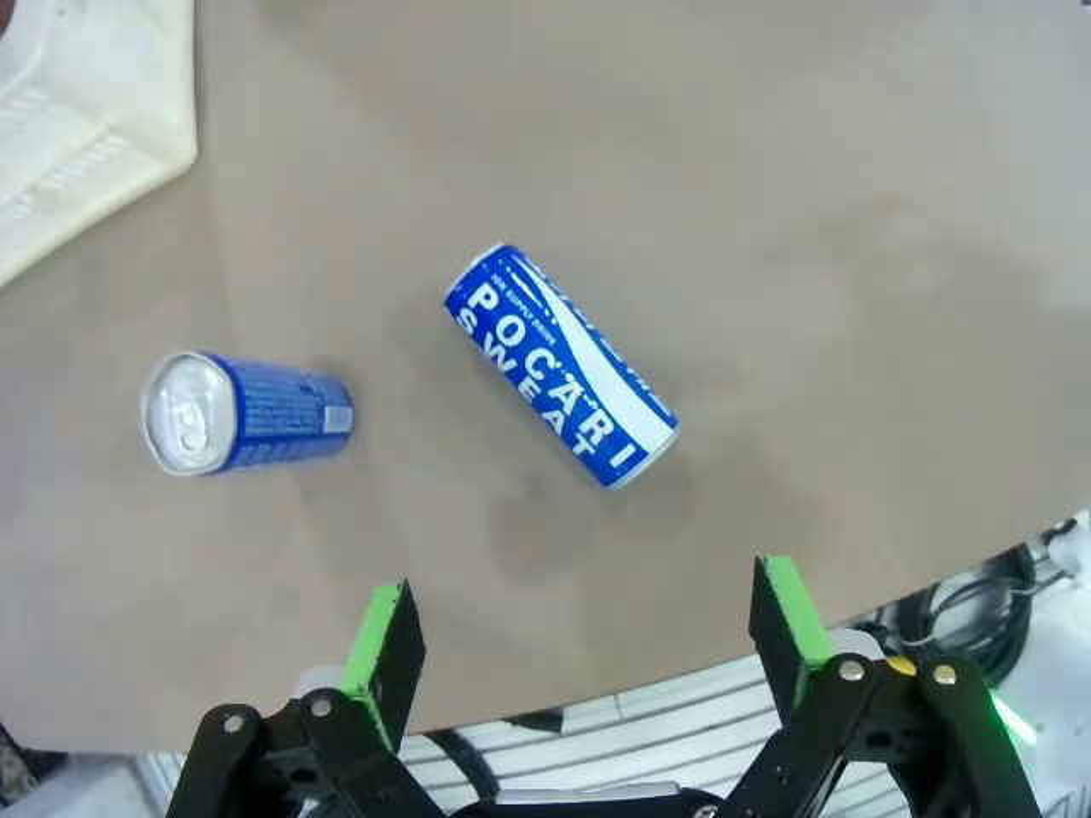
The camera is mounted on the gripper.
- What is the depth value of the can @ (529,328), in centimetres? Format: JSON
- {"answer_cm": 29.5}
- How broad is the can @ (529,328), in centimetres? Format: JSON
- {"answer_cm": 4.9}
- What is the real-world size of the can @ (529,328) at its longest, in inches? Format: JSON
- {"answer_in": 5.2}
